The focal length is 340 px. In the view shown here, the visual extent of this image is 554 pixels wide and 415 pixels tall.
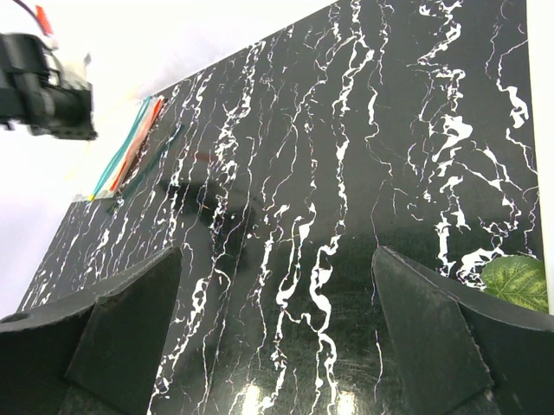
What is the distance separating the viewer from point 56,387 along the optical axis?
6.7cm

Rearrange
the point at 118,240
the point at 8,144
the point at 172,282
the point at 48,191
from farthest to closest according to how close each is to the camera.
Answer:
the point at 48,191, the point at 8,144, the point at 118,240, the point at 172,282

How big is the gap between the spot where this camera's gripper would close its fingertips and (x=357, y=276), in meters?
0.194

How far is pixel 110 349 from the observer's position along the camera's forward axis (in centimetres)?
8.8

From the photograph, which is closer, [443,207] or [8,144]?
[443,207]

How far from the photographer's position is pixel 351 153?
1.315ft

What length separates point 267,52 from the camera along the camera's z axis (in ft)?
2.094

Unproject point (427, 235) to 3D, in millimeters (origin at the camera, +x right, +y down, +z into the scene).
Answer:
(132, 22, 304)

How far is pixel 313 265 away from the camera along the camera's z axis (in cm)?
35.6

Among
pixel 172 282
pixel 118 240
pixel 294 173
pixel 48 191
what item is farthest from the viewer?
pixel 48 191

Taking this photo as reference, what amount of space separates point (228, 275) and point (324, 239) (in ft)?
0.434

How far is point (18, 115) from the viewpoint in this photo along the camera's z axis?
449 millimetres

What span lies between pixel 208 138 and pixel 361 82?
0.934 feet

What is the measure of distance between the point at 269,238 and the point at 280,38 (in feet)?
1.390

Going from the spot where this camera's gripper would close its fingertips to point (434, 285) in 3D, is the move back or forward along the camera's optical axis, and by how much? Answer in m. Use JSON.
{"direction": "back", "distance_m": 0.052}

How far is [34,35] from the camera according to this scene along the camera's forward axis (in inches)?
18.77

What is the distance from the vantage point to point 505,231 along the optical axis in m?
0.271

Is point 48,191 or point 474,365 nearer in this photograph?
point 474,365

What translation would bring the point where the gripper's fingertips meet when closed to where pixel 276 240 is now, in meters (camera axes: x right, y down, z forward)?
(-0.003, 0.015, 0.250)

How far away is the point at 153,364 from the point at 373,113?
37.5 centimetres

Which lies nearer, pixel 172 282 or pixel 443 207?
pixel 172 282

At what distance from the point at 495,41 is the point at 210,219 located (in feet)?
1.336

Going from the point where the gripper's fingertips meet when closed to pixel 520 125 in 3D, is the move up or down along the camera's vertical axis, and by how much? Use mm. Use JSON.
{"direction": "up", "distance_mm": 97}

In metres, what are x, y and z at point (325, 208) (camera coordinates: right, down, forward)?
(0.051, -0.003, 0.383)

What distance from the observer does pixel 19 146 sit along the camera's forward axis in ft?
2.592

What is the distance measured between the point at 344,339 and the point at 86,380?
25.7 cm

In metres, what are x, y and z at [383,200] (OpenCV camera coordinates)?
(0.106, -0.011, 0.346)
